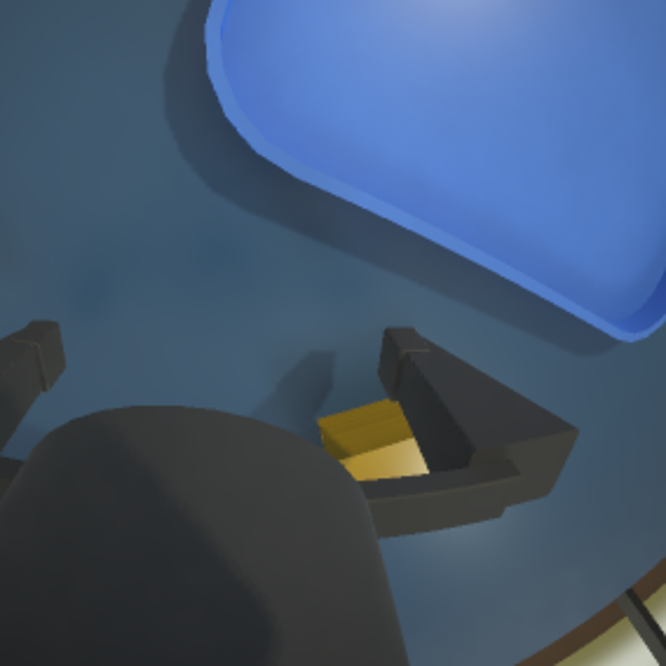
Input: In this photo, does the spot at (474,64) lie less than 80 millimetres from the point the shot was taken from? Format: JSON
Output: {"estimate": false}
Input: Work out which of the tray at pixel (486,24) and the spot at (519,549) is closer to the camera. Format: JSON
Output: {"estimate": "tray at pixel (486,24)"}
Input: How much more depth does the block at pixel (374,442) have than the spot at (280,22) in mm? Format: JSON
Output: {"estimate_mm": 51}
